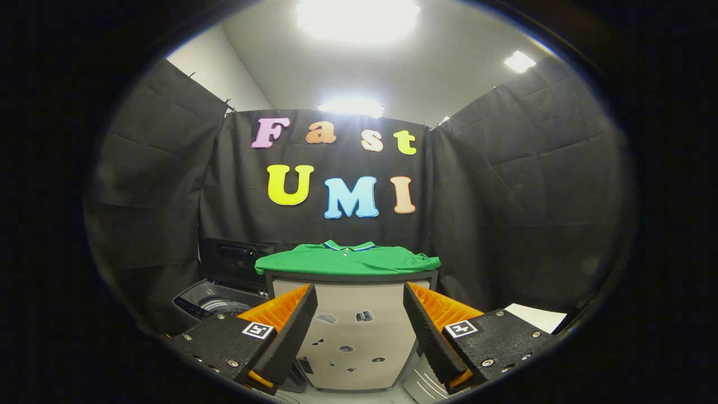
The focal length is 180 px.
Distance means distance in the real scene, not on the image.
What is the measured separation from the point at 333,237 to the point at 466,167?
0.984m

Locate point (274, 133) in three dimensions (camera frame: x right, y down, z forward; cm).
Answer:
(-66.7, -61.1, 112.4)

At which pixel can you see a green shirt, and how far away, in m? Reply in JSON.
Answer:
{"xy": [348, 259], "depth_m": 0.429}

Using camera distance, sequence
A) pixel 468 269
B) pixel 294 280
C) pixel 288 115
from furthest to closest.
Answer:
1. pixel 288 115
2. pixel 468 269
3. pixel 294 280

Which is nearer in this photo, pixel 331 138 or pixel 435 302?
pixel 435 302

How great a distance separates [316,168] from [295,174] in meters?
0.153

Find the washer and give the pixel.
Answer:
(215, 301)

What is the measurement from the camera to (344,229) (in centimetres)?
115.4

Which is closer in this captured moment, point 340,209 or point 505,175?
point 505,175

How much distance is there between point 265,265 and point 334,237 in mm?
818

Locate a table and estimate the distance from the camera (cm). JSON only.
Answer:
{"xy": [359, 337], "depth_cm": 31.3}

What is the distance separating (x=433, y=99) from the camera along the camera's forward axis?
199.1cm

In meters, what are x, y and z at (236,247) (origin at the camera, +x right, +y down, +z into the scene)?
(-0.473, 0.183, 0.529)

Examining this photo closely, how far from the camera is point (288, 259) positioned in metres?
0.385

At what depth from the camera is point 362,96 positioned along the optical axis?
2065 mm

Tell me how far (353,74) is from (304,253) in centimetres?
225.7

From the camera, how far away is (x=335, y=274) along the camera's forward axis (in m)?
0.334

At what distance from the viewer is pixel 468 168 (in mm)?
946

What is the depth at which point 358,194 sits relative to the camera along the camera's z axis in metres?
1.193

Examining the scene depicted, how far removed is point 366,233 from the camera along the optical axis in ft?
3.820
